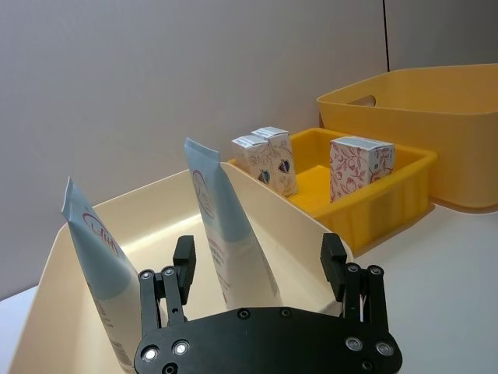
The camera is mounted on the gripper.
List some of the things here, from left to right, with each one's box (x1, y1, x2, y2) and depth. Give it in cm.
- cream plastic bin: [9, 164, 334, 374], 29.0 cm
- light blue tube: [62, 178, 135, 300], 18.5 cm
- light blue tube: [185, 138, 252, 242], 20.0 cm
- small patterned box: [232, 136, 275, 189], 42.7 cm
- small patterned box: [252, 127, 297, 196], 45.7 cm
- yellow plastic tray: [288, 128, 437, 256], 32.0 cm
- yellow plastic tray: [317, 64, 498, 208], 30.4 cm
- small patterned box: [330, 136, 395, 202], 32.9 cm

